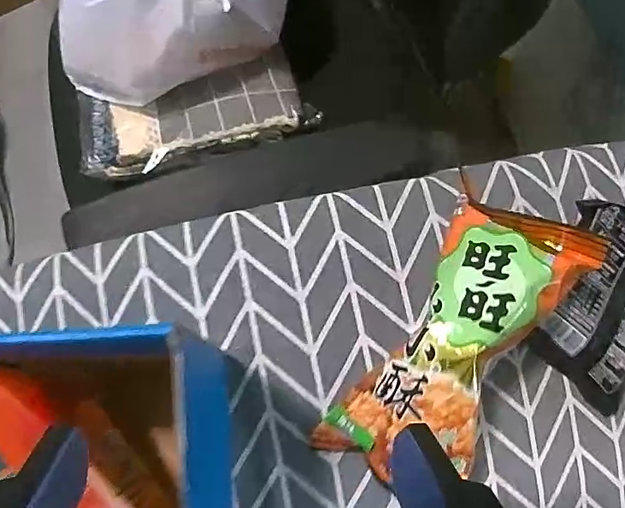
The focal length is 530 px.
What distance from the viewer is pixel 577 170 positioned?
0.999 feet

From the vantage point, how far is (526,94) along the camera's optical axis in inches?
37.55

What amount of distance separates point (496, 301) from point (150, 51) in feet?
1.30

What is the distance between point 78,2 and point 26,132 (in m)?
0.81

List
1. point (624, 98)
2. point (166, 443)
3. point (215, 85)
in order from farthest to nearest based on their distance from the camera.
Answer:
point (624, 98) > point (215, 85) > point (166, 443)

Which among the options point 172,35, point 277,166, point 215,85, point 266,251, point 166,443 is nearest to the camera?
point 166,443

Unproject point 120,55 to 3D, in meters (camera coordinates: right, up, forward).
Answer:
(-0.179, 0.197, 0.462)

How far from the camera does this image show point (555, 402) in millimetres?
268

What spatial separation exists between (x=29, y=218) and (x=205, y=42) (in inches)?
30.93

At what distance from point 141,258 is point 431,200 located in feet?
0.56

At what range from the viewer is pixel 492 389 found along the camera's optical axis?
270mm

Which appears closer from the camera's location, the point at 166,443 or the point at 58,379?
the point at 58,379

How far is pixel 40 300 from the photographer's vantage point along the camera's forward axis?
0.927 ft

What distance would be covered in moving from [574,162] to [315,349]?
203mm

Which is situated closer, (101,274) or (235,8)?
(101,274)

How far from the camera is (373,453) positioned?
233 mm

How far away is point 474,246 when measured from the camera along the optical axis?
0.23 meters

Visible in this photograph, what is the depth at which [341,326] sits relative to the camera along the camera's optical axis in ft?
0.92

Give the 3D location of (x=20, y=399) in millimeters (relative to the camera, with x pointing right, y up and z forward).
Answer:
(-119, -59, 186)

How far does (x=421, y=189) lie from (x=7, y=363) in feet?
0.78

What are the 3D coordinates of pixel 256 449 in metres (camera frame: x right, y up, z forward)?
(-0.028, -0.102, 0.261)

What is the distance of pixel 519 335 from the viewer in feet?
0.75

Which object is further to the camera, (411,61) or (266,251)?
(411,61)
